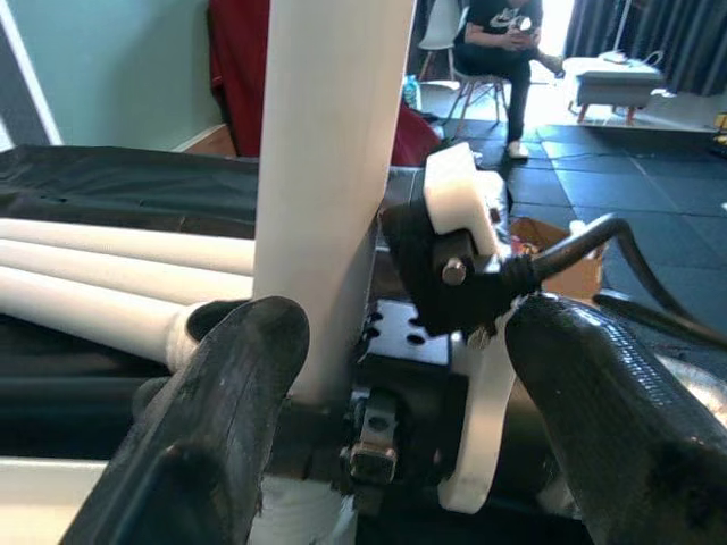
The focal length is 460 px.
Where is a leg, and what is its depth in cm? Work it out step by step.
Pixel: (329, 172)
Edge pixels: (258, 193), (379, 202)
Span in pixels = √((379 − 258)² + (202 − 193)²) = 121 px
Physical span ≈ 3.4 cm
Distance = focal length × physical span ÷ span in pixels = 460 × 3.4 ÷ 121 = 12.9 cm
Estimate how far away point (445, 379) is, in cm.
13.1
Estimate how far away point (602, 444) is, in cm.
6.6
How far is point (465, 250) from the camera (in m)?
0.108
